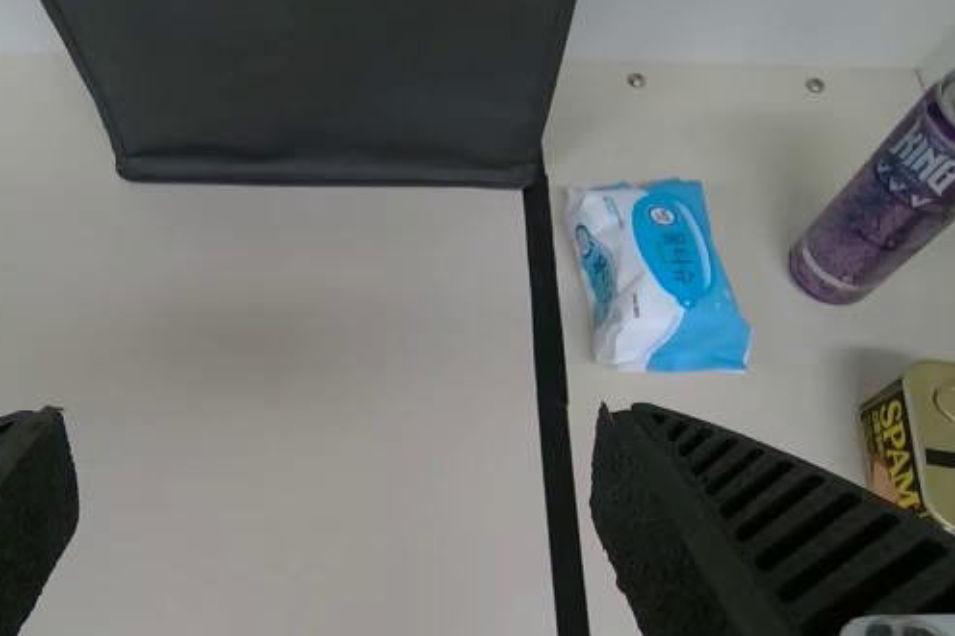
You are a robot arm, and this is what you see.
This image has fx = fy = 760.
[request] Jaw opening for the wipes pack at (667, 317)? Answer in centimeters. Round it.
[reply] Around 8 centimeters
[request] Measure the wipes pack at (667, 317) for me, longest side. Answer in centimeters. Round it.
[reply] Around 12 centimeters
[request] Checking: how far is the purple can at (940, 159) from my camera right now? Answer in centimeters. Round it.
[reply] Around 38 centimeters
